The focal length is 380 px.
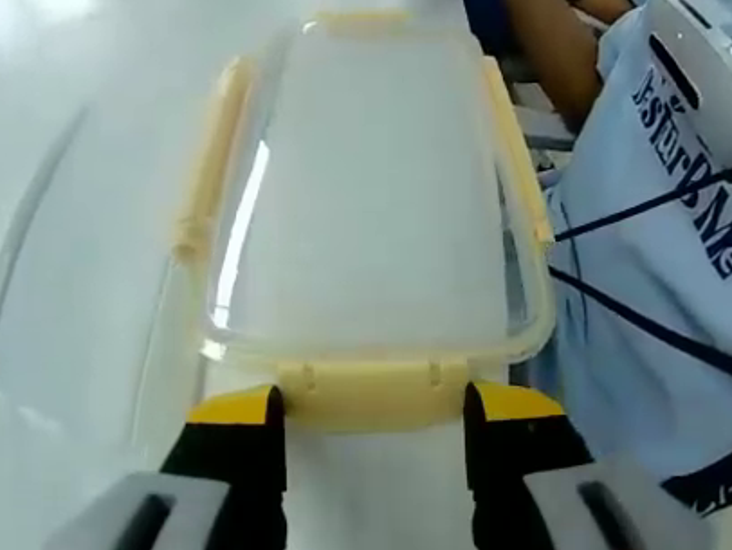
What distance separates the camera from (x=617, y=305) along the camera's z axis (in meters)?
0.202

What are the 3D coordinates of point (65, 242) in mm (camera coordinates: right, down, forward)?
(-158, -9, 154)

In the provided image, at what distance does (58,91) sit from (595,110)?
456 mm

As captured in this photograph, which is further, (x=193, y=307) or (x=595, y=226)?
(x=595, y=226)

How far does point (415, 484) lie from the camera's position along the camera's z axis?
0.121 meters

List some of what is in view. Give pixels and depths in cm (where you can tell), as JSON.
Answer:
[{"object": "white table", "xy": [17, 177]}, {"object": "storage box", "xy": [370, 202], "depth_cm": 16.2}]

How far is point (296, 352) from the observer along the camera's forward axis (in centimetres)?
13.2

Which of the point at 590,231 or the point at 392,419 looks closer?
the point at 392,419

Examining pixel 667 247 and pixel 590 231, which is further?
pixel 590 231

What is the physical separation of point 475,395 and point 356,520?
0.211ft

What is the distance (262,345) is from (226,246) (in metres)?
0.046

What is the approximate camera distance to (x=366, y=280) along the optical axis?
5.85 inches

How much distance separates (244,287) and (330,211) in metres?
0.049

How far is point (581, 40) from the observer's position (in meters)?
0.294

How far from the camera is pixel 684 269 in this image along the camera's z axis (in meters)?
0.157

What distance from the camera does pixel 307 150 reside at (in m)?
0.172

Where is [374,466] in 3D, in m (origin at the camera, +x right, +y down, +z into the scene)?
(0.003, 0.069, 0.124)

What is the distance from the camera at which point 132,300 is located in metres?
0.145
